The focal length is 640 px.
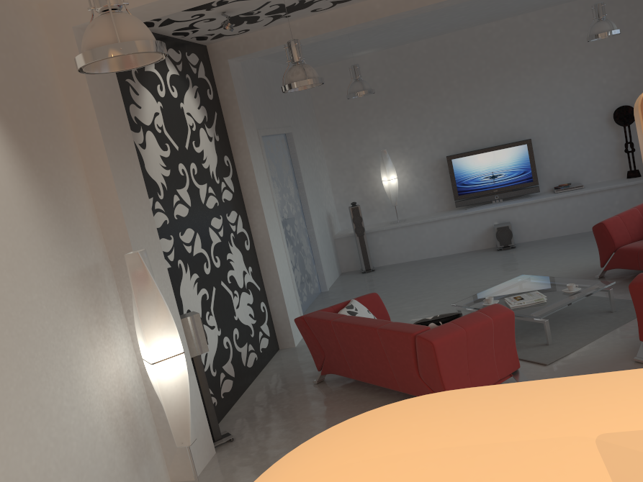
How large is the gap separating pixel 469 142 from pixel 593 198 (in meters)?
2.16

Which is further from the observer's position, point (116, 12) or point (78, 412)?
point (78, 412)

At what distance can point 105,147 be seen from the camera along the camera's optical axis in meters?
4.36

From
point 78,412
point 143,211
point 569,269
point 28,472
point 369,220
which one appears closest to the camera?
point 28,472

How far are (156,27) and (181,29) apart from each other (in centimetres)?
34

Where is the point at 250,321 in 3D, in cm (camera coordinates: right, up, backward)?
(-75, -86, -676)

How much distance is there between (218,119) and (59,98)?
106 inches

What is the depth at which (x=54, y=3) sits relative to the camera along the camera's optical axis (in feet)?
13.9

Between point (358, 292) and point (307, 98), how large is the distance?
3.56m

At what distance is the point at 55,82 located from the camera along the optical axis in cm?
428

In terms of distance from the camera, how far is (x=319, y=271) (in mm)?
9801

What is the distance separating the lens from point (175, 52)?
6.15 metres

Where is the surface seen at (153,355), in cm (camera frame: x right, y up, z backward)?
(-109, -75, -415)

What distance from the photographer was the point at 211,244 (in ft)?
20.2

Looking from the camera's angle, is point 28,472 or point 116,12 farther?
point 28,472

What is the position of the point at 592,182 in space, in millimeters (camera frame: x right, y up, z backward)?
(4384, 950, -10335)

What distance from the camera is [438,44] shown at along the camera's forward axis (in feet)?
34.3

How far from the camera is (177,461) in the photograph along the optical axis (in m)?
4.71

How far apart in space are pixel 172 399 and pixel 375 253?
685 centimetres

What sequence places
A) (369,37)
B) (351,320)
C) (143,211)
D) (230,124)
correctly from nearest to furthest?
(143,211) < (351,320) < (230,124) < (369,37)

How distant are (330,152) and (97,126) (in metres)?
7.13

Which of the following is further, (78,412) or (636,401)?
(78,412)

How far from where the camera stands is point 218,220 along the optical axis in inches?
253
